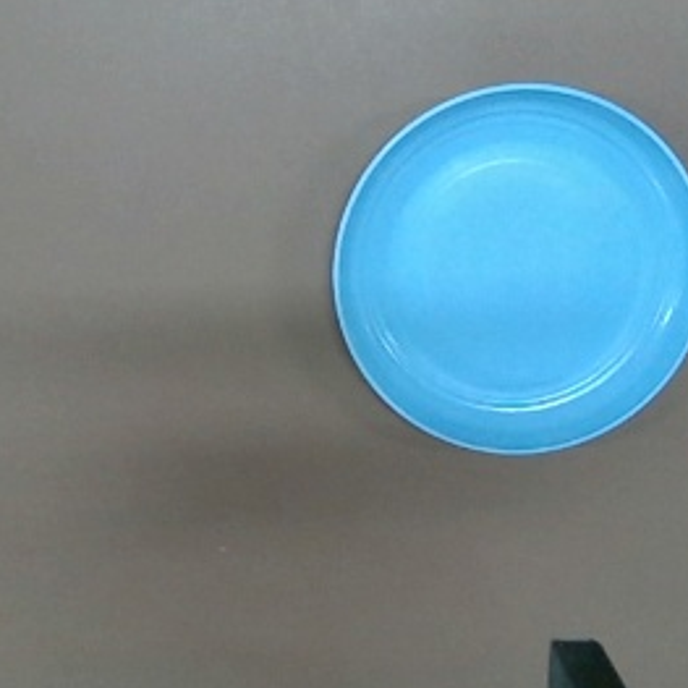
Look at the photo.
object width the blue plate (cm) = 19.6
